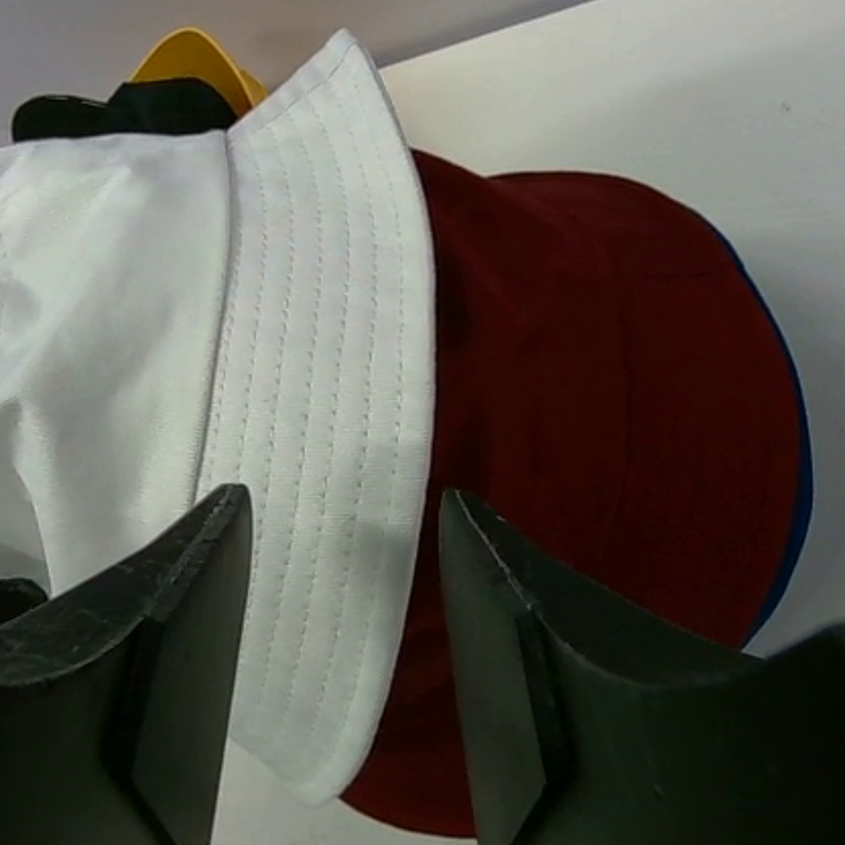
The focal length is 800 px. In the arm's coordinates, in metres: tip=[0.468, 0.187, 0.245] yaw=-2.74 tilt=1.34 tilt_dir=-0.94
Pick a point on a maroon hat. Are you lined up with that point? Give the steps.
Maroon hat: at (618, 395)
Where the gripper would land if lowered vertically: (418, 515)
Error right in the image ≈ 0.027 m
Error up in the image ≈ 0.033 m
Image right, in the arm's axes = (cos(yaw), sin(yaw)) = (cos(-2.74), sin(-2.74)) = (-0.920, -0.391)
Image up, in the arm's axes = (-sin(yaw), cos(yaw)) = (0.391, -0.920)
Move = error right × image right + error up × image up = 0.027 × (-0.920, -0.391) + 0.033 × (0.391, -0.920) = (-0.012, -0.041) m
Target = tip + move = (0.468, 0.187) + (-0.012, -0.041) = (0.456, 0.146) m
Distance to move = √((-0.012)² + (-0.041)²) = 0.043 m
Lined up (within 0.02 m)? 0.043 ≥ 0.02, so no
